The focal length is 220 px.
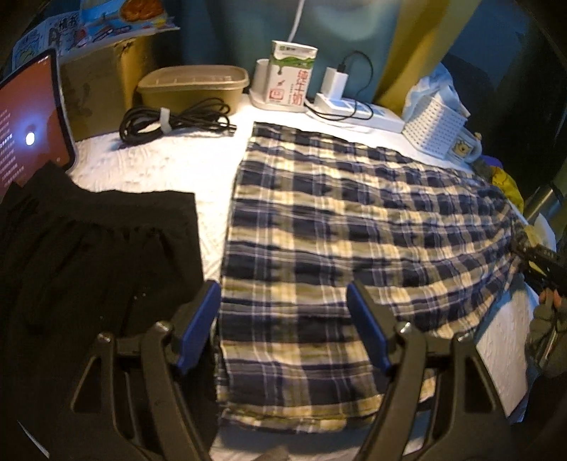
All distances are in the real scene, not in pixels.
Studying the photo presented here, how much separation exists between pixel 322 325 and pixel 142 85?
351mm

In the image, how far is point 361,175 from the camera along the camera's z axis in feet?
0.713

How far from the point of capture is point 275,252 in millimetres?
153

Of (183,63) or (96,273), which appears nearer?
(96,273)

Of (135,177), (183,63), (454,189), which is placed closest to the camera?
(135,177)

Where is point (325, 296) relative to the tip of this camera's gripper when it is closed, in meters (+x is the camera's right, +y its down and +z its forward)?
(0.030, 0.011, 0.011)

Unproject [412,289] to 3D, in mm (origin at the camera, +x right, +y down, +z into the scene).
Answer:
(111, 51, 155)

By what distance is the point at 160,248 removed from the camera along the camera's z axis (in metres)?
0.121

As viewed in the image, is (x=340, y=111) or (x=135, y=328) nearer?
(x=135, y=328)

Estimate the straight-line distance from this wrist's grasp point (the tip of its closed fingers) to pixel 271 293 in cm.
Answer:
1.0

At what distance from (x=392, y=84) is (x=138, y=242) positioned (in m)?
0.497

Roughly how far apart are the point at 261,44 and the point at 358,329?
416 millimetres

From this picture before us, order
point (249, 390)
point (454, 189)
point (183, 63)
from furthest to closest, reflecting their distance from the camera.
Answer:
point (183, 63)
point (454, 189)
point (249, 390)

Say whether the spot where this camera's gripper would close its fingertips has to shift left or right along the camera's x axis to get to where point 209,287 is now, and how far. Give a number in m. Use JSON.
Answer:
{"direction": "left", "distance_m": 0.035}

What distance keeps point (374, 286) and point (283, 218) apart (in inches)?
3.50

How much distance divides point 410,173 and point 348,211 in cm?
12.7

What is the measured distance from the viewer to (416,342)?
0.061 meters

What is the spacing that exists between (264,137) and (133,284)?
19.7cm

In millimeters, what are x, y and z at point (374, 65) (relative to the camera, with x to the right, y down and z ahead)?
(171, -302, 288)

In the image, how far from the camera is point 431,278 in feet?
0.530

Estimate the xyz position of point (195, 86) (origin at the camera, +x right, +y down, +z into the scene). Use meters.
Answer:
(-0.112, -0.187, 0.224)

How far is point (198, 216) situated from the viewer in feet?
0.564

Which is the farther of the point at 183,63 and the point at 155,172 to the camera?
the point at 183,63

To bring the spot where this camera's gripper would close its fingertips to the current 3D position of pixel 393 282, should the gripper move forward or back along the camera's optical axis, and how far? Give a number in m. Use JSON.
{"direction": "forward", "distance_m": 0.026}

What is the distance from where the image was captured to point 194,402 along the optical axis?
0.085m

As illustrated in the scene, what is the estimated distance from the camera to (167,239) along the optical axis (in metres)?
0.123

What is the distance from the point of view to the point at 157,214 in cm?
13.2
